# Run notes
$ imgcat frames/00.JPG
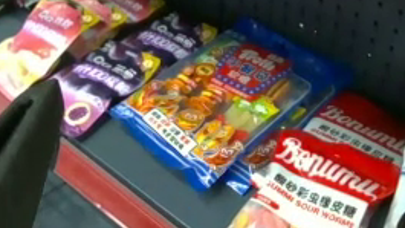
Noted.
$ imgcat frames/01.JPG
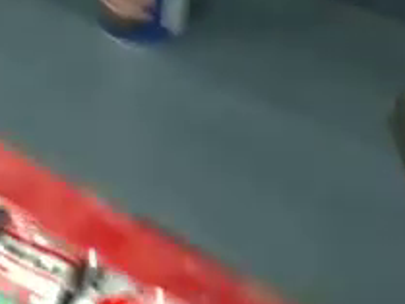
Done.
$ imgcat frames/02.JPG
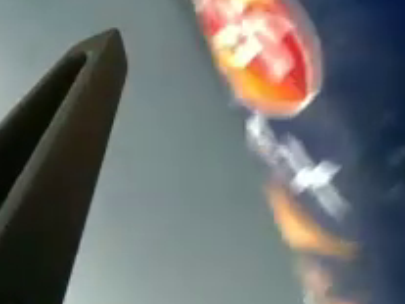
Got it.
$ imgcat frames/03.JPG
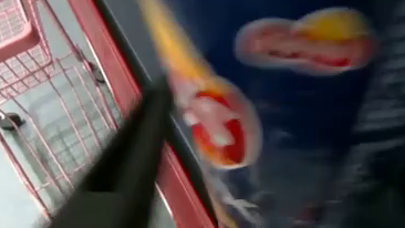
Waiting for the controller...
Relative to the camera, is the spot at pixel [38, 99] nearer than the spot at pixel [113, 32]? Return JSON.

{"value": false}

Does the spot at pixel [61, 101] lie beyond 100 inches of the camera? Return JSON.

{"value": false}

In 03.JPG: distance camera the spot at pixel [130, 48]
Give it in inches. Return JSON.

{"value_in": 12.4}

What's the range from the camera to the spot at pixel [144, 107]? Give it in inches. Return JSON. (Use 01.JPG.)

{"value_in": 17.8}

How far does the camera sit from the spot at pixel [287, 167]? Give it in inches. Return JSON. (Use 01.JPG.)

{"value_in": 17.1}

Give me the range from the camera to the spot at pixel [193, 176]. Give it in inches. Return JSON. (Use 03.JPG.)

{"value_in": 9.5}

